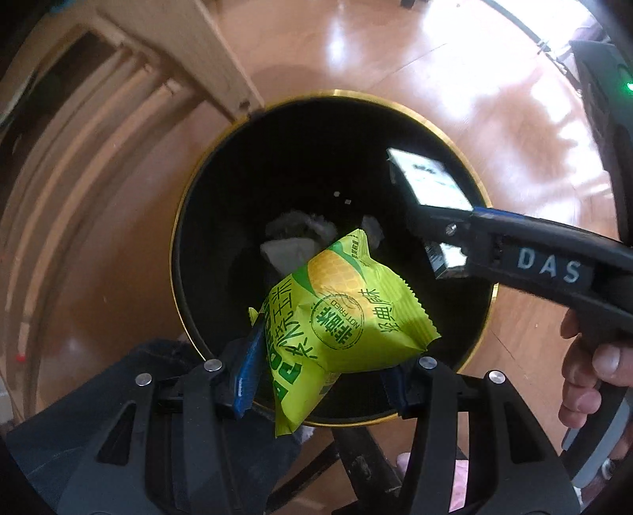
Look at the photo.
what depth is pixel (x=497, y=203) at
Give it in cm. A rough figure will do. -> 45 cm.
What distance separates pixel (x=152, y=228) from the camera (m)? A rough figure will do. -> 0.38 m.
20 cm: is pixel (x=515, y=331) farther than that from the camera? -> Yes.
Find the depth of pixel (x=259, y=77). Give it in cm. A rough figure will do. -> 44 cm.
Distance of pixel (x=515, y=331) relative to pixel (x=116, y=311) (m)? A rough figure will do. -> 0.87 m.
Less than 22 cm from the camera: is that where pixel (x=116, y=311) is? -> No.
